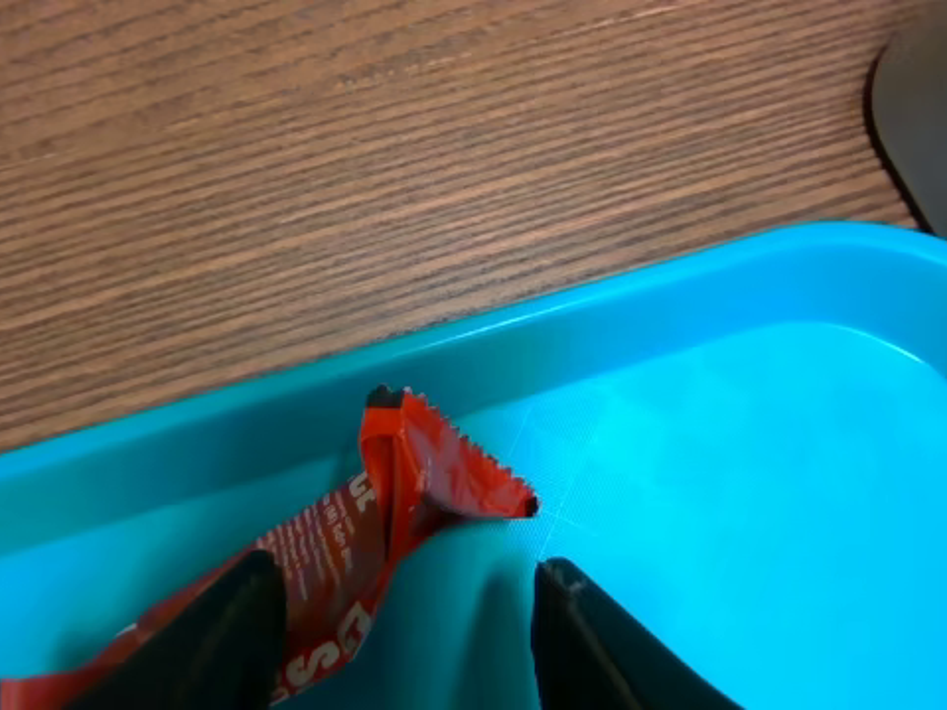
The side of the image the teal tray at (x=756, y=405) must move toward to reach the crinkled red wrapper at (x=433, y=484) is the left.
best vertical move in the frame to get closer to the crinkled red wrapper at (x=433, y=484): up
